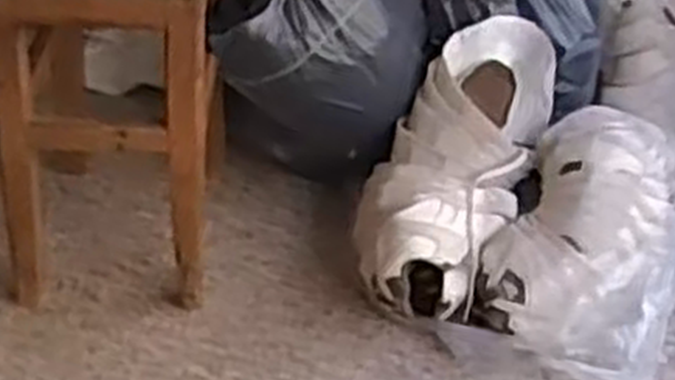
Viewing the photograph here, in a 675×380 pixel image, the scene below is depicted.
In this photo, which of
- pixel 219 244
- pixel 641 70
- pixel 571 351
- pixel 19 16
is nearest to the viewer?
pixel 19 16

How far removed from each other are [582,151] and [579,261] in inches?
6.14

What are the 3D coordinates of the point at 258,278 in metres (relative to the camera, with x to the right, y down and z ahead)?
(-0.094, 0.105, 1.350)

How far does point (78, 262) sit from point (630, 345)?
2.089 feet

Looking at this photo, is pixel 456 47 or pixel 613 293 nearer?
pixel 613 293

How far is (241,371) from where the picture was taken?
4.027 ft

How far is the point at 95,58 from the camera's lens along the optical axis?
170.0cm

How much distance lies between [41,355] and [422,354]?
0.417 meters

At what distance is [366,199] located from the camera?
4.508 ft

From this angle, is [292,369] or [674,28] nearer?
[292,369]

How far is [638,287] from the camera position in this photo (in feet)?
4.094

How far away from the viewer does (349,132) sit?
1400 mm

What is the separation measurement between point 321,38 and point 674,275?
48.3 cm

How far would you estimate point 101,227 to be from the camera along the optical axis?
1416 millimetres

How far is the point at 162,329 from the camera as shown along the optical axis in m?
1.267

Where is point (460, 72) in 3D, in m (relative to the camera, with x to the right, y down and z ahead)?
(0.155, -0.149, 1.440)

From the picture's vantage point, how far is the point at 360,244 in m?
1.321

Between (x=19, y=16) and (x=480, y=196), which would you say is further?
(x=480, y=196)

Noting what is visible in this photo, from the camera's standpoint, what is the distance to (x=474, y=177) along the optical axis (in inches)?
52.57

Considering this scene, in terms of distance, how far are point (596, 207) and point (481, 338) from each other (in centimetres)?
19.6

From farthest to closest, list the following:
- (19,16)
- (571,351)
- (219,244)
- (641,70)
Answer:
(641,70), (219,244), (571,351), (19,16)

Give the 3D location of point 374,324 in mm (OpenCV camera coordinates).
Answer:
(42, 154, 1306)

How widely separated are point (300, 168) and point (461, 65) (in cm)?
24.3
